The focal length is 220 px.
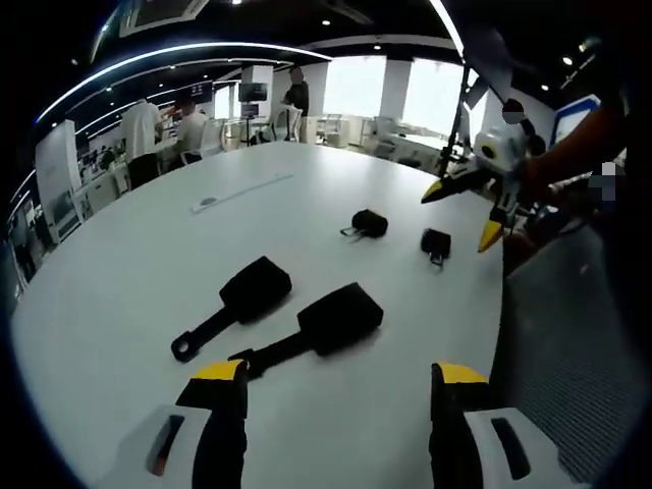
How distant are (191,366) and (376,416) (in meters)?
0.185

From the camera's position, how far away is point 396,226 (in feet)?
1.255

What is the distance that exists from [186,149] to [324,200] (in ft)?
7.858

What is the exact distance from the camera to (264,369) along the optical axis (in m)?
0.176

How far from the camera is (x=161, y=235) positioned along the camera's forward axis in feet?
1.063

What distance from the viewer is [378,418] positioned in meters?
0.147

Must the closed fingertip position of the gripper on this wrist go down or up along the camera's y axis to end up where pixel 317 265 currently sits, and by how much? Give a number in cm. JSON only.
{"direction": "up", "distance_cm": 5.1}

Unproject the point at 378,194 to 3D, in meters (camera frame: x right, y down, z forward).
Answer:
(0.103, -0.159, 0.496)

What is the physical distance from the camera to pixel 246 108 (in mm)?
2510

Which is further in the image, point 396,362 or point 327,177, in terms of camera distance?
point 327,177

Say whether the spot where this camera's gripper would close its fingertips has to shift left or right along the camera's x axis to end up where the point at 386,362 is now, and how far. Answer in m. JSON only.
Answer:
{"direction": "right", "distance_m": 0.046}

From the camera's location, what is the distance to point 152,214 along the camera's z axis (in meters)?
0.392

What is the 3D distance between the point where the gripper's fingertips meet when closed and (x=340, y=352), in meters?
0.087

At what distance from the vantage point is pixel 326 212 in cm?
40.4

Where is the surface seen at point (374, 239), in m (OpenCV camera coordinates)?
(0.063, -0.033, 0.345)

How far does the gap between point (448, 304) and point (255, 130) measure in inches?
131.89

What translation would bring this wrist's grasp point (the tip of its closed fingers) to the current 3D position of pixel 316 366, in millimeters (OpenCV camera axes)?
(-22, 41, 69)

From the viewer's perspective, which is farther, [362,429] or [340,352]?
[340,352]

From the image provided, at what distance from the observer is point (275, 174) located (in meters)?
0.570

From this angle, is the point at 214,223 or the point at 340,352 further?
the point at 214,223

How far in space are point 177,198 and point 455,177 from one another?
647 millimetres

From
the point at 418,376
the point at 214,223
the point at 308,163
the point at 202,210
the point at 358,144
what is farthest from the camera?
the point at 358,144

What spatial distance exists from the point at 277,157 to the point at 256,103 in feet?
10.100

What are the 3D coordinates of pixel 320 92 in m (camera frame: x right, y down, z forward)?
(-0.334, -3.638, 3.633)

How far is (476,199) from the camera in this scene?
56.8 cm

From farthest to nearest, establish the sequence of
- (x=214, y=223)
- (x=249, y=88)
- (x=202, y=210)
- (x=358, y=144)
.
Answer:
1. (x=358, y=144)
2. (x=249, y=88)
3. (x=202, y=210)
4. (x=214, y=223)

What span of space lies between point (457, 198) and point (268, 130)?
2.822 metres
